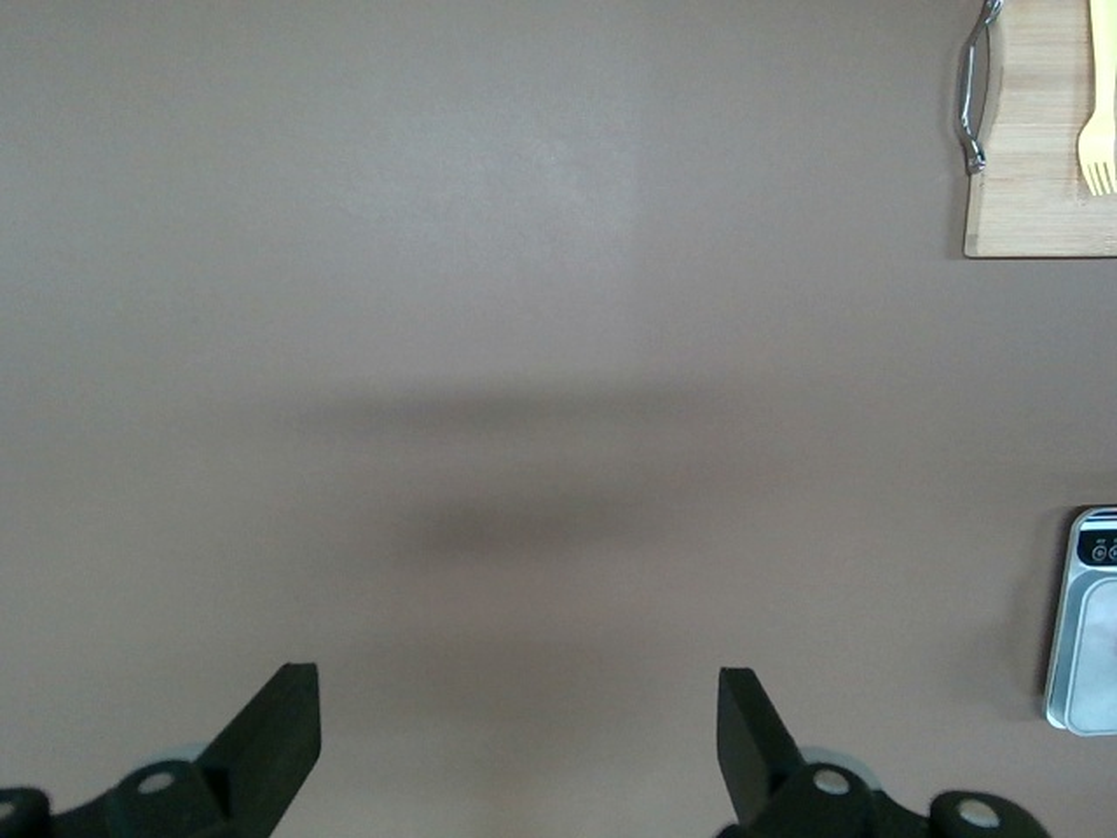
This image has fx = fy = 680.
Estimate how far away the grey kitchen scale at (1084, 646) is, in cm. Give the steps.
True span ≈ 19.0 cm
Edge pixels: (1081, 515), (1081, 734)
Span in the image = 734 - 515 = 219 px
Depth = focal length × true span / span in the image = 680 × 19.0 / 219 = 59.0 cm
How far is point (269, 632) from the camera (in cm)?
53.8
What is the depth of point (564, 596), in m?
0.548
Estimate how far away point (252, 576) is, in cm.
52.7
